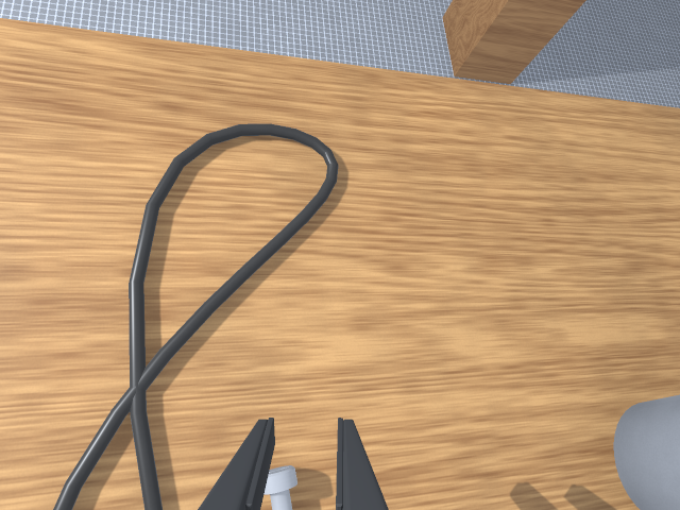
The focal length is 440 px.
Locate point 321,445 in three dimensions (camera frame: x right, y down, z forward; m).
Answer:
(-0.008, 0.084, 0.194)

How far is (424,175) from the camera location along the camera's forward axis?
0.844 feet

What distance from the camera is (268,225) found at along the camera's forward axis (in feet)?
0.73

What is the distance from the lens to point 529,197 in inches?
10.75

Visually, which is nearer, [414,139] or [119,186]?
[119,186]

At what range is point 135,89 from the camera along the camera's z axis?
8.94 inches

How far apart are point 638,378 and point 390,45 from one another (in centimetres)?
132.7

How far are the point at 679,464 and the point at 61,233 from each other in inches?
11.37

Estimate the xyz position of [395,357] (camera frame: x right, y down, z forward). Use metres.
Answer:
(0.027, 0.050, 0.216)

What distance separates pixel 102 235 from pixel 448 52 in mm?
1456

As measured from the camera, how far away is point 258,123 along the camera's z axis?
0.786 feet

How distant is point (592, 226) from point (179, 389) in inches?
10.08

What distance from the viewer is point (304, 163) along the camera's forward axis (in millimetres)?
239

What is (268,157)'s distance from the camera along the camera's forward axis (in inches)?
9.22

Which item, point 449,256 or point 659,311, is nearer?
point 449,256

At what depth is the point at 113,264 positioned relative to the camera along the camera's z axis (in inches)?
7.72

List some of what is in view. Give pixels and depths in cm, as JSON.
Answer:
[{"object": "bolt", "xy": [281, 487], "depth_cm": 17.1}]
